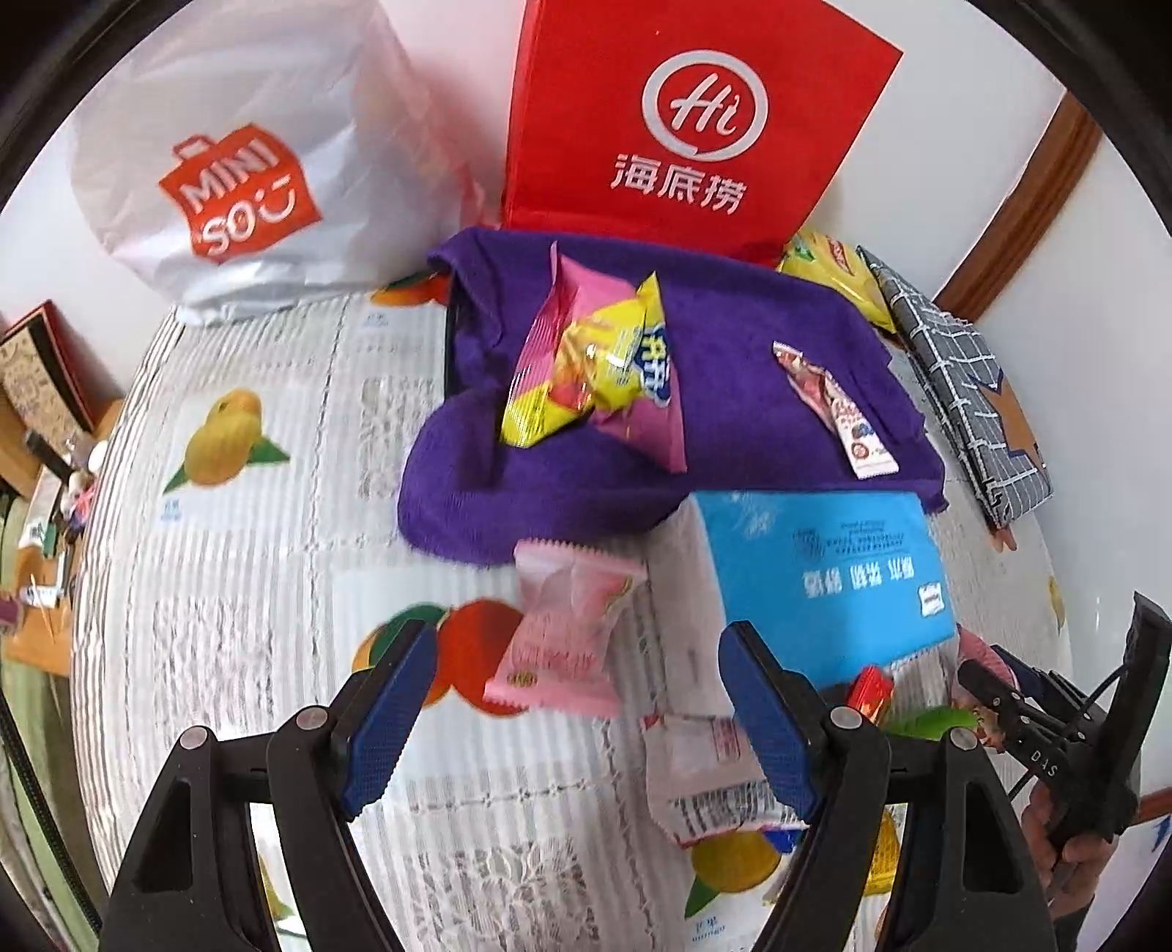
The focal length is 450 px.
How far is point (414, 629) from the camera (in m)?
0.102
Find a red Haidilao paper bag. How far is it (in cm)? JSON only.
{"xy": [726, 163], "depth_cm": 22.6}
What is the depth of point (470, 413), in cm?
19.6
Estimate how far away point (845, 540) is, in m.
0.171
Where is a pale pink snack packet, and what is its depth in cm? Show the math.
Position in the image: (576, 593)
Endpoints: (550, 708), (582, 547)
Size in the image = √((582 - 550)² + (708 - 547)²) = 164 px
Physical size ≈ 6.6 cm
Distance from the camera = focal length × physical size / size in the image = 450 × 6.6 / 164 = 18.1 cm
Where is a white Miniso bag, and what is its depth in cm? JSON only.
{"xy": [275, 196], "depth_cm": 16.1}
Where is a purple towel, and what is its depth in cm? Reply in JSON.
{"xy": [474, 493], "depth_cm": 17.2}
